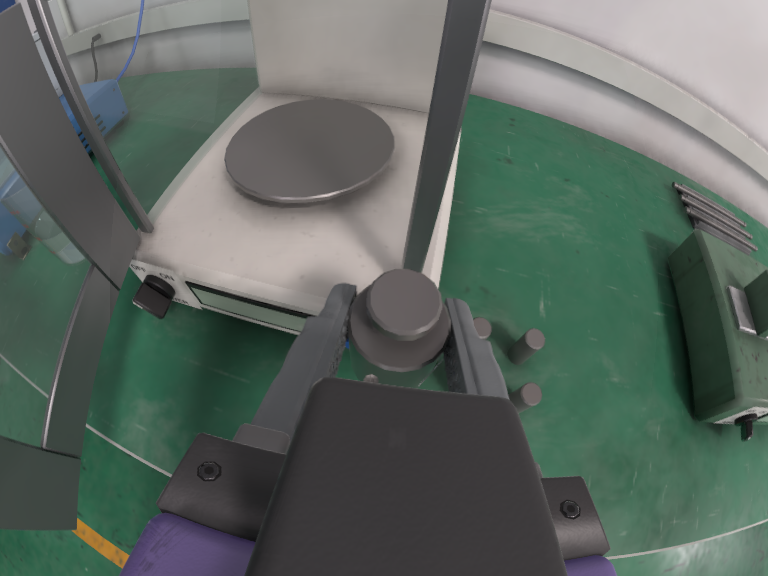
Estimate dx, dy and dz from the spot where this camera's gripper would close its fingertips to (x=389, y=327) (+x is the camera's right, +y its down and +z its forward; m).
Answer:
(-0.005, 0.004, -0.052)

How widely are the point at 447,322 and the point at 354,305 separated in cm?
3.8

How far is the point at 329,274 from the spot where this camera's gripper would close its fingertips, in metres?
0.096

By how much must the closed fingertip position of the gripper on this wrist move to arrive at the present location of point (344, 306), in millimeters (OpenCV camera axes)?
(-24, -1, -26)

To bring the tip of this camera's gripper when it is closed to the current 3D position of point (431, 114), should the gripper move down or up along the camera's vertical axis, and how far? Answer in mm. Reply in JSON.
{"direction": "up", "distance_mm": 78}

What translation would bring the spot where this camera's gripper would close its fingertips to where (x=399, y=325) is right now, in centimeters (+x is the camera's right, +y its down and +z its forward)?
(-0.2, 0.4, -5.2)

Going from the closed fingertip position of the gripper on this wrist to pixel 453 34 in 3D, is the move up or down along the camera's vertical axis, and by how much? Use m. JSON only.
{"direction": "up", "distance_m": 0.095}

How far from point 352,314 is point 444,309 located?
37 mm

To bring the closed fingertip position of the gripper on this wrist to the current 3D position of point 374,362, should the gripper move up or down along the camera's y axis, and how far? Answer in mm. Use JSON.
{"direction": "down", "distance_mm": 19}

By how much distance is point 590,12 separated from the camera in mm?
390

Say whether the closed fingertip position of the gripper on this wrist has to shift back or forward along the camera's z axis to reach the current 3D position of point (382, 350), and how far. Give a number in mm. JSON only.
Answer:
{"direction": "back", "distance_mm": 38}

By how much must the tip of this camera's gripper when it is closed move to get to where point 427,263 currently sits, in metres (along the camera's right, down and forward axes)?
(0.025, -0.027, 0.092)

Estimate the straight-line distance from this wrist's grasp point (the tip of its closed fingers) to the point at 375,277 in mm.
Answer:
85

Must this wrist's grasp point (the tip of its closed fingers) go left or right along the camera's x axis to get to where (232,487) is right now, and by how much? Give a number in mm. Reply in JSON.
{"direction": "left", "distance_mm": 33}

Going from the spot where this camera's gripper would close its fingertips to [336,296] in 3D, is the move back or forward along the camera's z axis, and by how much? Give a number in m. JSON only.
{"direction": "back", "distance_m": 0.019}

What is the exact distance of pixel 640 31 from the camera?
37.7 cm

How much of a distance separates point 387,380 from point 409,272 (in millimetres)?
46

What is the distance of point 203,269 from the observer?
246mm

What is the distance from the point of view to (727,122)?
0.405 meters

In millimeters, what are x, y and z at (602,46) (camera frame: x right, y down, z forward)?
(393, -434, 434)
